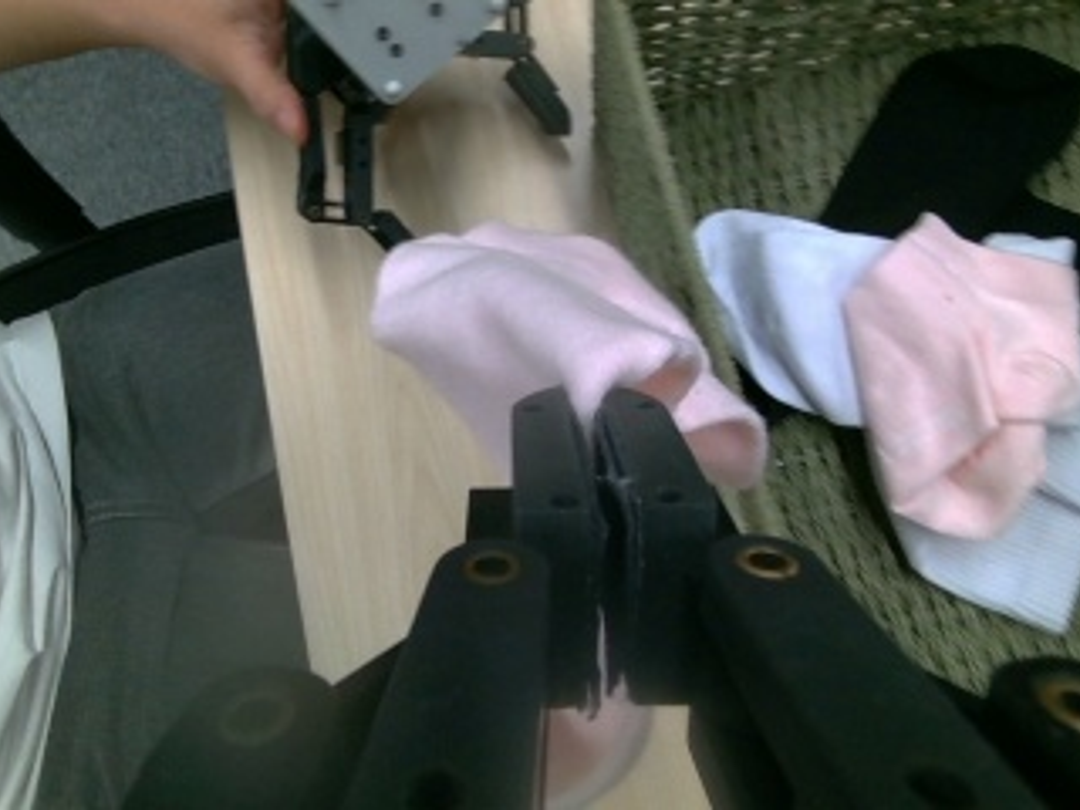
Quick question, how long is the pink cloth near <960, 312> (centimetres)? Format: JSON -> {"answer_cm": 11.8}
